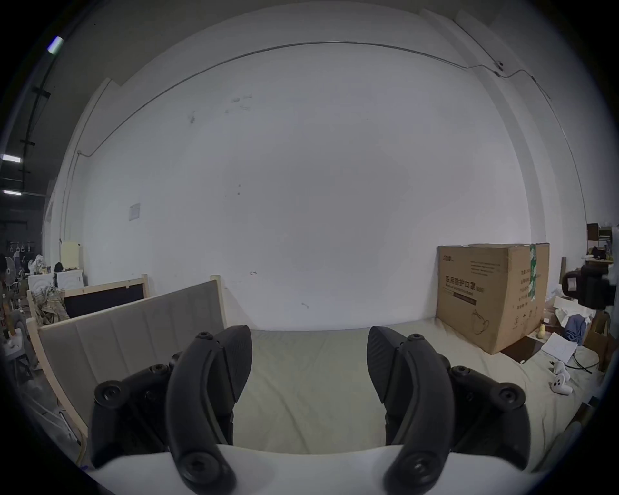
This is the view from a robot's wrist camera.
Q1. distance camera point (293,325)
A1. 114.7 cm

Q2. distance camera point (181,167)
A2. 122.1 cm

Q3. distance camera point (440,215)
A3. 106.0 cm

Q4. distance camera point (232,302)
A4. 118.2 cm

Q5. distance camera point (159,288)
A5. 124.0 cm

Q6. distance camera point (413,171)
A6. 107.2 cm

